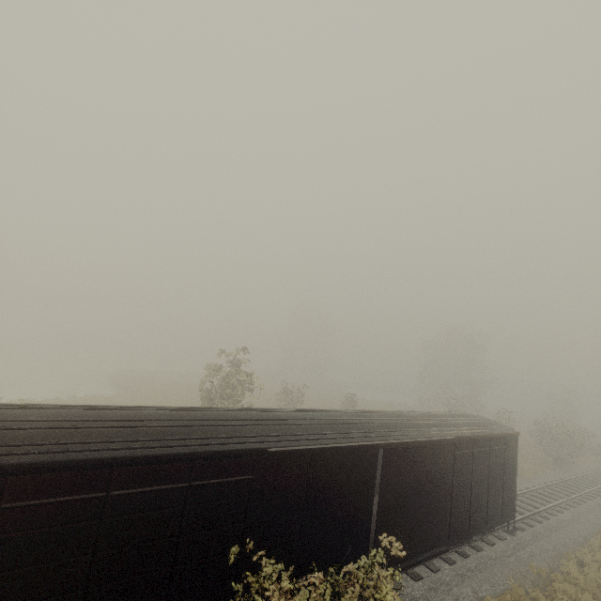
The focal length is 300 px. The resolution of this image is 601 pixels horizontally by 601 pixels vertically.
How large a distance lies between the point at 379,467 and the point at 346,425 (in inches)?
237

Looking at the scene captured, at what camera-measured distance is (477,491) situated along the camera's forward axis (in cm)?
1147

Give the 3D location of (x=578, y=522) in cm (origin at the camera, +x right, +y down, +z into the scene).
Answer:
(1551, 1237, 1673)

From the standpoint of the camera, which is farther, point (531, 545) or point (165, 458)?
point (531, 545)

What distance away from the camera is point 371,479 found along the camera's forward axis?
8.34 m

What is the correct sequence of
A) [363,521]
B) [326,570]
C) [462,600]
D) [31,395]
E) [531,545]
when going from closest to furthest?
[326,570] → [363,521] → [462,600] → [531,545] → [31,395]

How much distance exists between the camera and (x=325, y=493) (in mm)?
7438

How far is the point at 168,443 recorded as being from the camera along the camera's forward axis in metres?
5.80

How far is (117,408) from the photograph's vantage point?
7.13 meters

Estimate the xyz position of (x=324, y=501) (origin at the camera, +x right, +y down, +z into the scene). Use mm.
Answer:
(591, 4970, 7414)

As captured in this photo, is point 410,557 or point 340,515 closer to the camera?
point 340,515

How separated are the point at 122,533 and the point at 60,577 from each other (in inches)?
34.6

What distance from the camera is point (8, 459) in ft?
14.4

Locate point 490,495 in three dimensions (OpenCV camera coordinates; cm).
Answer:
(760, 779, 1202)

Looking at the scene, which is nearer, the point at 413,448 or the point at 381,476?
the point at 381,476

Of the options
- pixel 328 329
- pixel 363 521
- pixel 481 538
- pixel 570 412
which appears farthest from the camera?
pixel 328 329
